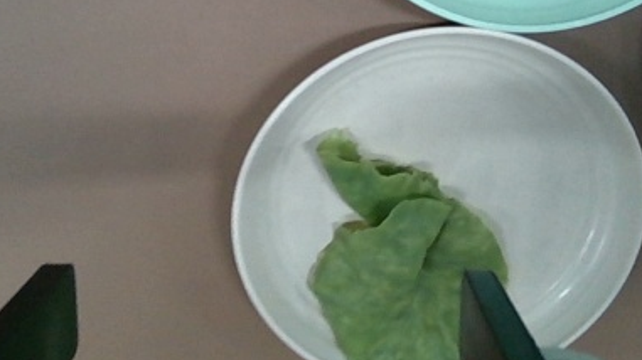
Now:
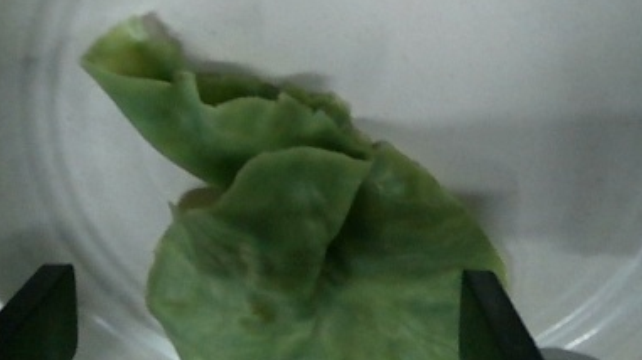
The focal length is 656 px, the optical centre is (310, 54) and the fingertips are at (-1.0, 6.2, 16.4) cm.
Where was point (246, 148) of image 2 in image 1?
[392, 198]
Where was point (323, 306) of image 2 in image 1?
[417, 287]
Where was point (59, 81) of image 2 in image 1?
[289, 159]
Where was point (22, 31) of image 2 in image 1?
[281, 133]
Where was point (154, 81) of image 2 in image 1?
[352, 162]
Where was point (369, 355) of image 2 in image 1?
[433, 319]
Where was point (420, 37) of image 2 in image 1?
[477, 146]
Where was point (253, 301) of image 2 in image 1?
[388, 280]
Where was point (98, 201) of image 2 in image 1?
[292, 226]
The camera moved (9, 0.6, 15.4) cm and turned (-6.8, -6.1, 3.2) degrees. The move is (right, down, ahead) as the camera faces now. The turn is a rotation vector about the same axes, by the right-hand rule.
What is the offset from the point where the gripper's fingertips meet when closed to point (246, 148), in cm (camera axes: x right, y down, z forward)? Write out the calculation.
Match in image 1: (392, 198)
Lens distortion: small
Corrected for the turn = (392, 198) rotated by (6.8, 6.1, -3.2) degrees = (468, 113)
Shift in x = 468 - 246 = 222 px
Pixels from centre = 468 - 310 = 158 px
Depth = (focal length · move right - pixels from centre · move ahead) / shift = (656 · 9 - 158 · 15.4) / 222 = (5904 - 2433.2) / 222 = 3470.8 / 222 = 15.6 cm
Right of the camera = (x - centre x) · depth / focal length = (246 - 310) · 15.6 / 656 = -1.5 cm
Down from the camera = (y - centre y) · depth / focal length = (148 - 54) · 15.6 / 656 = 2.2 cm
From the fingertips = (right, down, depth) - fingertips = (-1.5, 2.2, 15.6) - (-1.0, 6.2, 16.4) = (-0.5, -4.0, -0.8) cm
Would the fingertips close on that exact spot? no
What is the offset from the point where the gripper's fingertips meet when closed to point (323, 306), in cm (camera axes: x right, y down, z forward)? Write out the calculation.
Match in image 1: (417, 287)
Lens distortion: small
Corrected for the turn = (417, 287) rotated by (6.8, 6.1, -3.2) degrees = (496, 199)
Shift in x = 496 - 323 = 173 px
Pixels from centre = 496 - 310 = 186 px
Depth = (focal length · move right - pixels from centre · move ahead) / shift = (656 · 9 - 186 · 15.4) / 173 = (5904 - 2864.4) / 173 = 3039.6 / 173 = 17.6 cm
Right of the camera = (x - centre x) · depth / focal length = (323 - 310) · 17.6 / 656 = 0.3 cm
Down from the camera = (y - centre y) · depth / focal length = (306 - 54) · 17.6 / 656 = 6.8 cm
From the fingertips = (right, down, depth) - fingertips = (0.3, 6.8, 17.6) - (-1.0, 6.2, 16.4) = (1.3, 0.6, 1.2) cm
Would the fingertips close on that exact spot? maybe
